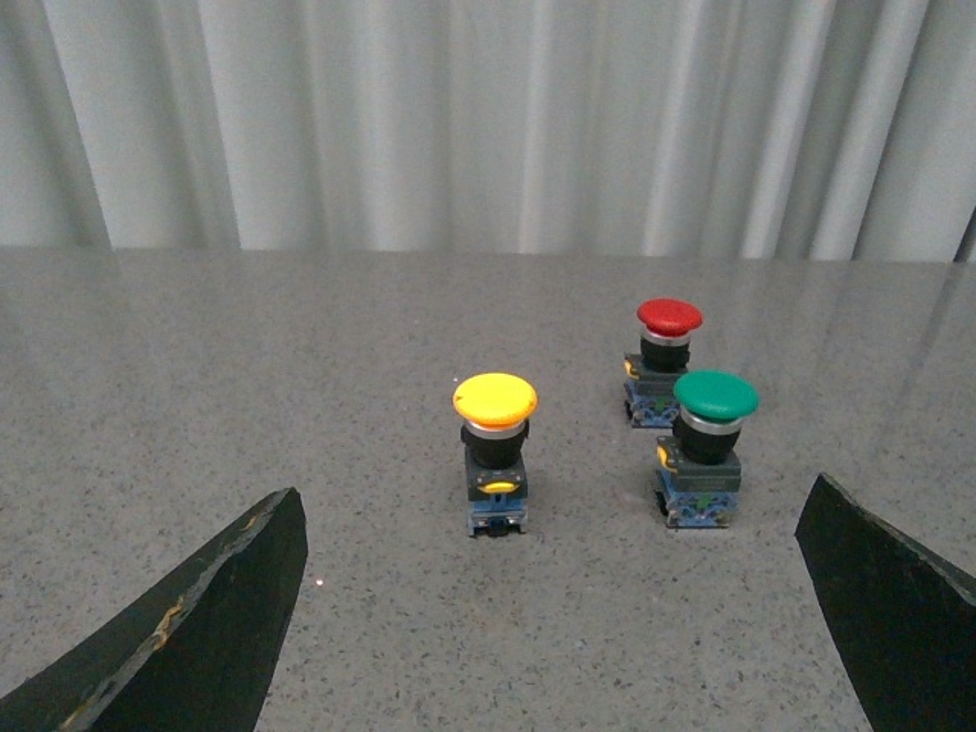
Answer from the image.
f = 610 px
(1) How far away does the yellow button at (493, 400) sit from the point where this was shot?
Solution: approx. 0.28 m
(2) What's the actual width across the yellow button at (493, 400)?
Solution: approx. 0.04 m
